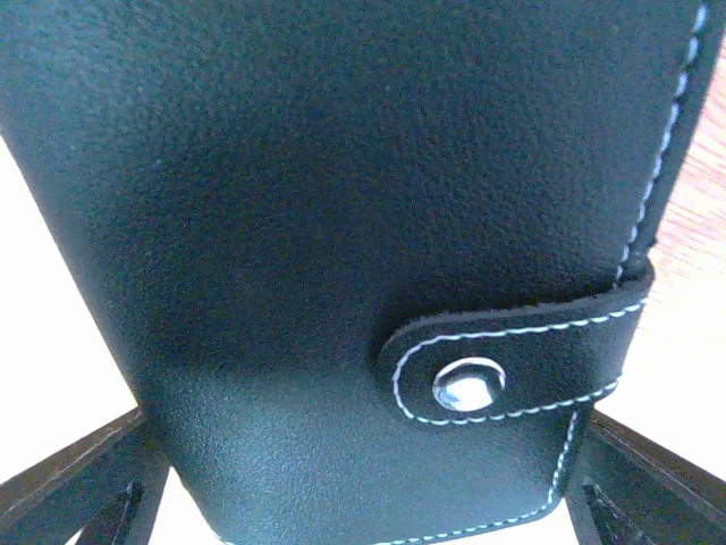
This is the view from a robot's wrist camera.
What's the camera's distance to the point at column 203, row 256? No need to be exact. 53 millimeters
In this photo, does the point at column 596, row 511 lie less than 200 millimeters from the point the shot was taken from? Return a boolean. true
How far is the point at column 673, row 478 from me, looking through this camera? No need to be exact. 61 millimeters
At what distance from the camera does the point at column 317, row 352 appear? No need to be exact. 61 millimeters
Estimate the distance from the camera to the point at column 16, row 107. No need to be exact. 43 millimeters
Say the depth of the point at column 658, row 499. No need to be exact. 63 millimeters
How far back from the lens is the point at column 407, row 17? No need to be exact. 41 millimeters
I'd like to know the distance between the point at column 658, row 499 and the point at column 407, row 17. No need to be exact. 71 millimeters
